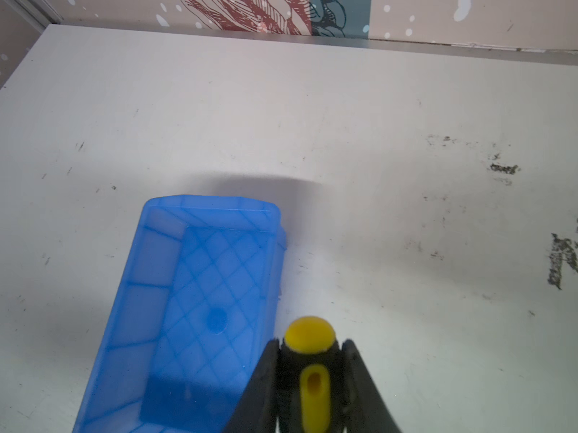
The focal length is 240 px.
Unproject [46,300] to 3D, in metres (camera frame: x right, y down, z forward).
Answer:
(-0.277, 0.090, 0.309)

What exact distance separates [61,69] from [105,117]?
0.161 m

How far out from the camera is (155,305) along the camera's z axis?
25.4cm

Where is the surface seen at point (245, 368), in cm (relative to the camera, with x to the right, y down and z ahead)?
(-3.9, 13.2, 23.1)

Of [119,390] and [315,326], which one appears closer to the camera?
[315,326]

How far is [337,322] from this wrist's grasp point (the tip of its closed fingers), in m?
0.146

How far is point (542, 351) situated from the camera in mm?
183

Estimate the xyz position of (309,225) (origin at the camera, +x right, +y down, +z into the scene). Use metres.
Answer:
(0.024, 0.009, 0.263)

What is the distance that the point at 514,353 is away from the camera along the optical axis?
7.40 inches

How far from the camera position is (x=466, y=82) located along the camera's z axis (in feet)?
0.889

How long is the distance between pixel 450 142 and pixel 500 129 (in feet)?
0.179

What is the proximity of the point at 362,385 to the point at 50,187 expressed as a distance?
466mm

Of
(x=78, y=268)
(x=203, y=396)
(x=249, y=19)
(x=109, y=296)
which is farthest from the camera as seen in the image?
(x=249, y=19)

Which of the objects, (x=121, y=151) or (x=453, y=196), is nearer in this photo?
(x=453, y=196)

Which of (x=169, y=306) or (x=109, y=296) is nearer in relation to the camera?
(x=169, y=306)

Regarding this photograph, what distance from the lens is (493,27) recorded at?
0.283 m

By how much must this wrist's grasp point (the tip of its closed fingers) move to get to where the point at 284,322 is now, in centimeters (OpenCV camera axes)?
(-1.1, 4.7, 14.5)

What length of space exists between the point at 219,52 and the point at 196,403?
1.382 feet

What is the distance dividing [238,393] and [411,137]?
0.992 feet

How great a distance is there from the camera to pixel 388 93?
0.291 meters

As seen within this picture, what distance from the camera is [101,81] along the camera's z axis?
1.364 feet

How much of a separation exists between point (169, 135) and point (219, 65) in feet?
0.408

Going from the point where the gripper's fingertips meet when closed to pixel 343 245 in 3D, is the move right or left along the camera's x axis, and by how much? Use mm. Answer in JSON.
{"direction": "right", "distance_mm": 49}

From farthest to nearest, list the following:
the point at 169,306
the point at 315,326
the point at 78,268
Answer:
the point at 78,268 > the point at 169,306 > the point at 315,326

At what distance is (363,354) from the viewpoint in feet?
0.705

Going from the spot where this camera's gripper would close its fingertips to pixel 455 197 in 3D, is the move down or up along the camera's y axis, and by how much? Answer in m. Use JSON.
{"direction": "up", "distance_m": 0.068}

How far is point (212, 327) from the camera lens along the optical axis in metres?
0.250
